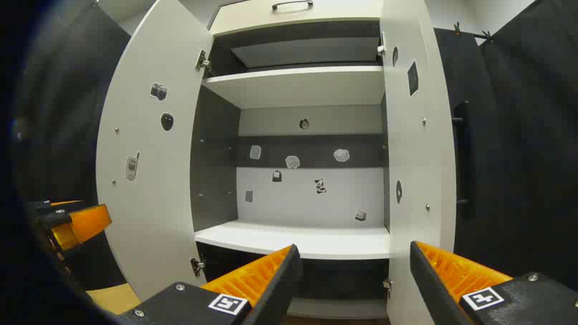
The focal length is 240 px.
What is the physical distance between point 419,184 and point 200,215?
573 millimetres

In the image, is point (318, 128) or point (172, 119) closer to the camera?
point (172, 119)

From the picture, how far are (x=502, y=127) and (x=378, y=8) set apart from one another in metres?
0.826

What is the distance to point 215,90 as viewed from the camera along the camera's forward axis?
0.625 metres

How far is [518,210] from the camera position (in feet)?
1.830

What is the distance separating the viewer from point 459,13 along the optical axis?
1.150 m

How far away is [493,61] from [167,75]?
1.324 meters

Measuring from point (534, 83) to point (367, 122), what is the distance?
0.748 meters

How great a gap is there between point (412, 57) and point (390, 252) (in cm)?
41.3

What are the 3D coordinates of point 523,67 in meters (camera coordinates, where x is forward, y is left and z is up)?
(0.486, -0.941, 0.433)

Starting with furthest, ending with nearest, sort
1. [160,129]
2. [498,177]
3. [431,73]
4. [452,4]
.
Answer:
[452,4], [498,177], [160,129], [431,73]

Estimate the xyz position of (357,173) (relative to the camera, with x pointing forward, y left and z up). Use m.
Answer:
(0.738, -0.227, -0.045)

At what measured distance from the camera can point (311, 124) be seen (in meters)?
0.793

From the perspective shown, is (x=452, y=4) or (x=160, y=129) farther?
(x=452, y=4)

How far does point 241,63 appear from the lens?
2.461 feet

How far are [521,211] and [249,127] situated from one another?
116.2cm

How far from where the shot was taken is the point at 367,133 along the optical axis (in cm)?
73.7

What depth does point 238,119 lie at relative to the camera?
0.827m

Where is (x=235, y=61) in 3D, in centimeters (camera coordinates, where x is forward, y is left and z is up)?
(71.1, 20.3, 37.8)

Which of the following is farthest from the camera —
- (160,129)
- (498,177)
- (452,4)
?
(452,4)

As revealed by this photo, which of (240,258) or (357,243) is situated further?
(240,258)

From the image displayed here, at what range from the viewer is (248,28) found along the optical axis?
0.521 metres

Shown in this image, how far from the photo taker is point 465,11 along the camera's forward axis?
1130 mm
